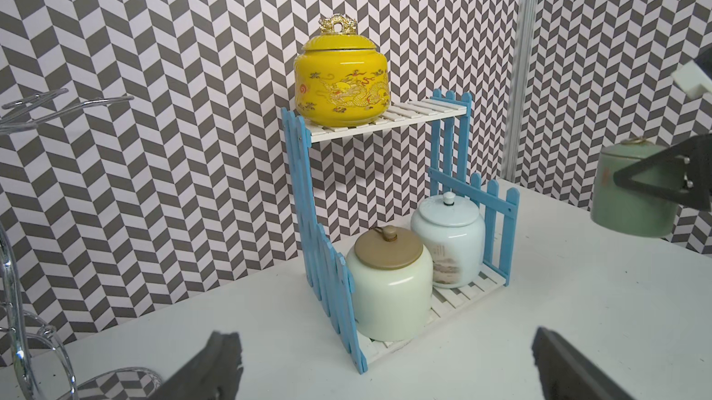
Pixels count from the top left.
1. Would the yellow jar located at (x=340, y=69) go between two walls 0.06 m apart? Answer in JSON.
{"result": false}
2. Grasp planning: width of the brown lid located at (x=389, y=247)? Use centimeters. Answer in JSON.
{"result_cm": 5.9}
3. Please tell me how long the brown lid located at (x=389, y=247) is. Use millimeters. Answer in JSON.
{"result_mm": 95}
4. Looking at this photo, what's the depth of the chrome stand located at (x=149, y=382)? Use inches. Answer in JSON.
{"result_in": 14.9}
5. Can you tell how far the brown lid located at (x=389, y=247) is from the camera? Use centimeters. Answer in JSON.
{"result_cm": 42.7}
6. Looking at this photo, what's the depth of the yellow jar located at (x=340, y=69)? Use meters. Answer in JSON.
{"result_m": 0.373}
